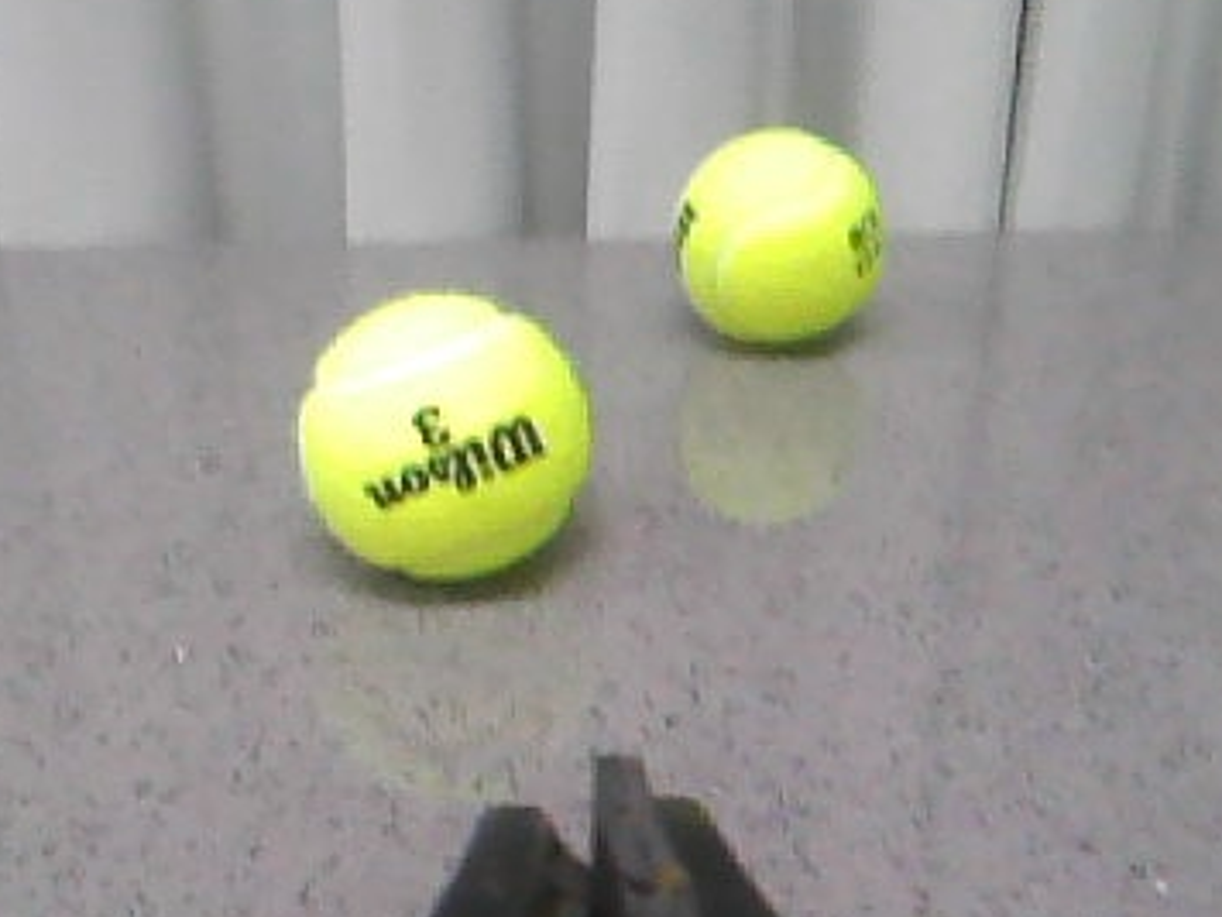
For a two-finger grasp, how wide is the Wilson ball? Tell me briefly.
That'd be about 6.9 cm.
